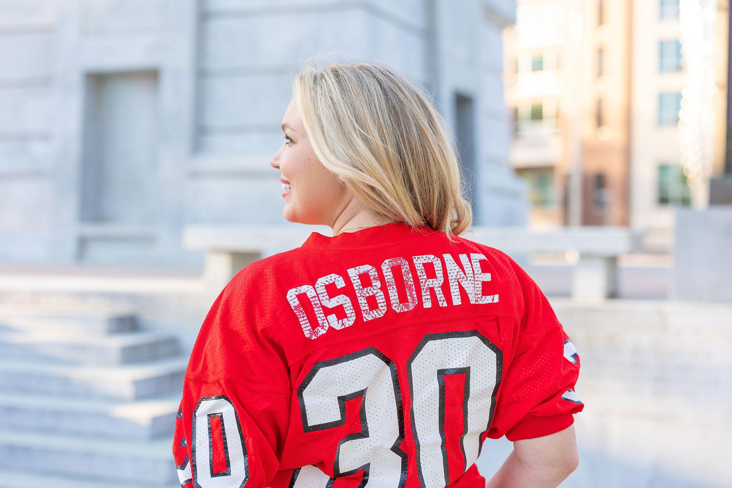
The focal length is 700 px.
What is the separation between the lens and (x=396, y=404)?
1292mm

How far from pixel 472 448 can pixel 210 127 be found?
869 centimetres

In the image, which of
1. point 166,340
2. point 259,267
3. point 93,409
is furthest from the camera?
point 166,340

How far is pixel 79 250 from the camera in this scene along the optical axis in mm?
9969

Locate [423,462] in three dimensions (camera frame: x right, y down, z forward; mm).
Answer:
(109, 416, 1325)

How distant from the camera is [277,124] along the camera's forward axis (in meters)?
9.33

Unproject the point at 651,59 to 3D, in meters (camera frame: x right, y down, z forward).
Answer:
(13.16, -8.51, 32.06)

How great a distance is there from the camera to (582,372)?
4199 mm

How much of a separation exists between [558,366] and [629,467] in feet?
10.2

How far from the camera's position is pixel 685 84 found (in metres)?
29.4

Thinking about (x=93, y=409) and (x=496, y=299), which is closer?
(x=496, y=299)

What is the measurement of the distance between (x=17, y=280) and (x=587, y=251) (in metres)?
4.86

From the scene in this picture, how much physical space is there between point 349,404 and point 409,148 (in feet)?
1.58

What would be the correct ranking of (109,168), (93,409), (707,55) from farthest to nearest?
(707,55), (109,168), (93,409)

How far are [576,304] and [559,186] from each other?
33519 millimetres

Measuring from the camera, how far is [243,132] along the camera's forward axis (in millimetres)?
9398

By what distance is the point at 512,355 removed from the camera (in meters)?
1.42

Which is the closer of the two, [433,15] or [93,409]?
[93,409]

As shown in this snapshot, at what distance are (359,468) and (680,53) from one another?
34433 mm

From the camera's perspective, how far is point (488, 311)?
1354mm

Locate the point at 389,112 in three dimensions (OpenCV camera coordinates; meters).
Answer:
(0.04, -0.24, 1.29)

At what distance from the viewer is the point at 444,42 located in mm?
10406

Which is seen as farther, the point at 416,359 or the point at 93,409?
the point at 93,409
